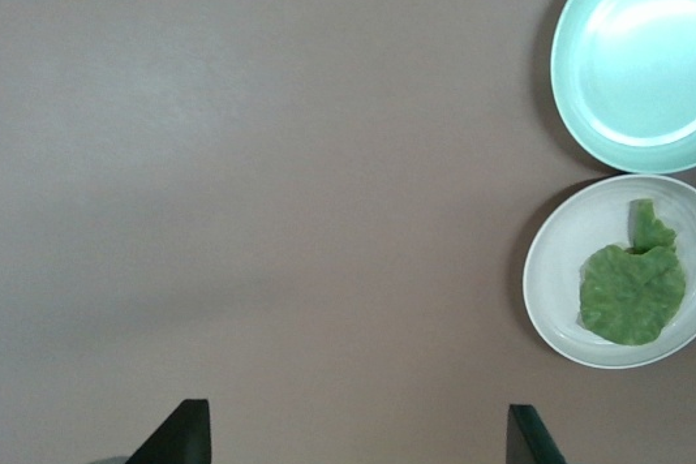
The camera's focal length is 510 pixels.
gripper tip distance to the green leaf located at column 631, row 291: 41.2 centimeters
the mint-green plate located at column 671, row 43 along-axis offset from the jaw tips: 28.9 centimeters
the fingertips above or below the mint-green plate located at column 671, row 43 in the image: below
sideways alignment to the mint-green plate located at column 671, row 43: 25.3 centimeters right
